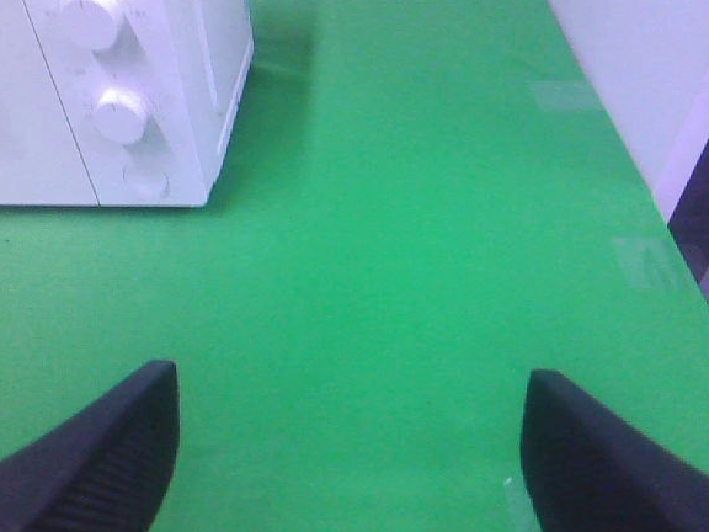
**Question:** The spot at (590, 43) or the spot at (512, 238): which one is nearer the camera?
**Answer:** The spot at (512, 238).

**Question:** Between the spot at (78, 212) and the spot at (512, 238), what's the distance?
**Answer:** 371 mm.

**Question:** The spot at (590, 43) to the spot at (550, 266), how far?
**Answer:** 335 mm.

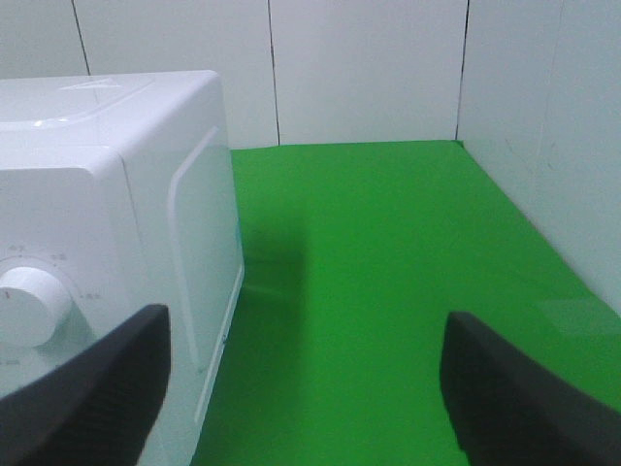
**Question:** The spot at (302, 54) or the spot at (68, 229): which one is nearer the camera?
**Answer:** The spot at (68, 229).

**Question:** Between the spot at (495, 306) and the spot at (583, 139), what's the distance?
**Answer:** 200 mm.

**Question:** The spot at (68, 229) to the spot at (226, 172), how far?
**Answer:** 243 mm.

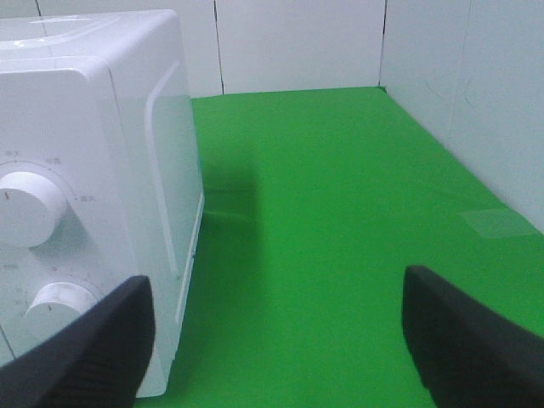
**Question:** The spot at (309, 48) or the spot at (116, 91): which one is nearer the camera?
**Answer:** The spot at (116, 91).

**Question:** Between the spot at (419, 363) and the spot at (67, 243), what's the distance?
**Answer:** 204 mm.

**Question:** The spot at (309, 48) to the spot at (387, 226), how far?
**Answer:** 495 mm.

